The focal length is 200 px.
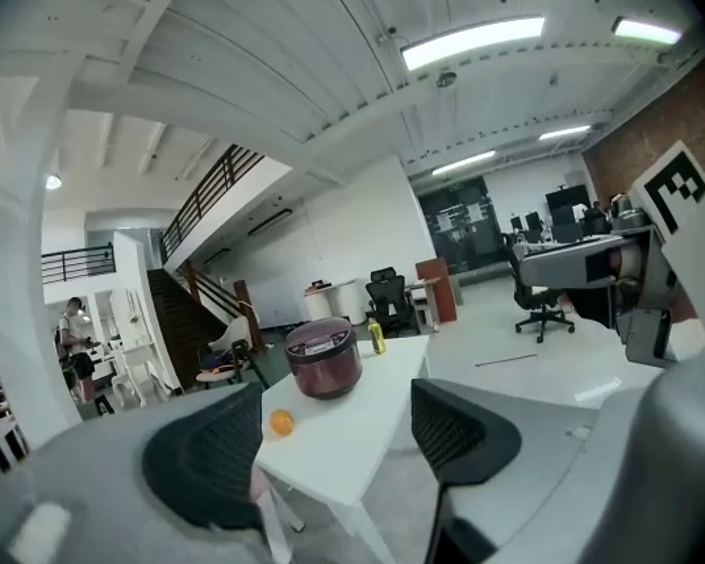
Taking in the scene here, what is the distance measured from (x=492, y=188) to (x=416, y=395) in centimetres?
560.9

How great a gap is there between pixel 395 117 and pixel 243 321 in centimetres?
288.1

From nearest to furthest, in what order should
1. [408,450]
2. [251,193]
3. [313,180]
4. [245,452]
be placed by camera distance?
[245,452], [408,450], [251,193], [313,180]

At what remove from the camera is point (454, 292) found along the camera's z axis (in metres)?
3.44

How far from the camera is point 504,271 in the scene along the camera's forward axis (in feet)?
13.75

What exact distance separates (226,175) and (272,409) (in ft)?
12.64

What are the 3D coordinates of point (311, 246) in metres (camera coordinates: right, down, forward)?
(-0.788, -0.688, 3.703)

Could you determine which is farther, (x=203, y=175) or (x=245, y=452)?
(x=203, y=175)

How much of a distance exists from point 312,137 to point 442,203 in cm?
374.1

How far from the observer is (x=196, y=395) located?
0.06m

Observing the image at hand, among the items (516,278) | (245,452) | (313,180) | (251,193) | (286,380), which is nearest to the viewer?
(245,452)

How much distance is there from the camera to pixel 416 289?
2.77 metres

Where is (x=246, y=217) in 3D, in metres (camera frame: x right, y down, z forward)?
(-2.051, -1.283, 3.455)

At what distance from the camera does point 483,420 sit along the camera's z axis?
46mm

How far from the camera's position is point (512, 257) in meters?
1.71

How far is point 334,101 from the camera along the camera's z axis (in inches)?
63.12

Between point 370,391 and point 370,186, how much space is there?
3.26m

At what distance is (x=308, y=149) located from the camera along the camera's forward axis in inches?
84.64

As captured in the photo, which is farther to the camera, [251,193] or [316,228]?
[316,228]

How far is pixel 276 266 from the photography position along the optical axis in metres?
4.05

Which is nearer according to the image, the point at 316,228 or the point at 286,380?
the point at 286,380

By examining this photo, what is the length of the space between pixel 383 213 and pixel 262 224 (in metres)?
2.29

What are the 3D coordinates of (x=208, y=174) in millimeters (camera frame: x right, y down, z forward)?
(-2875, -2237, 3136)
